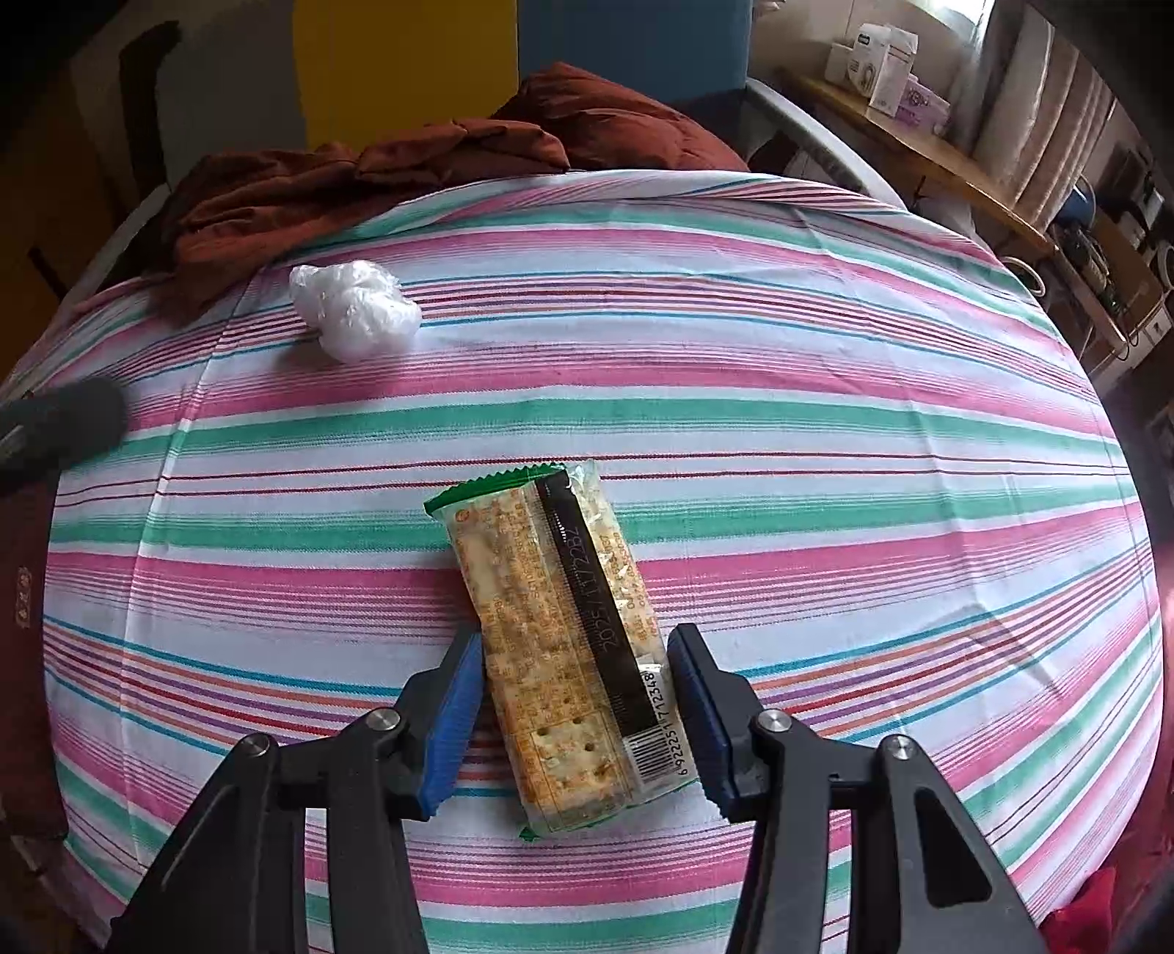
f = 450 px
Would you mind estimating how wide the snack packet at column 577, row 664 is?
Answer: 4.4 cm.
Which is the more distant of the snack packet at column 577, row 664 and the striped bedsheet at column 862, row 465?
Answer: The striped bedsheet.
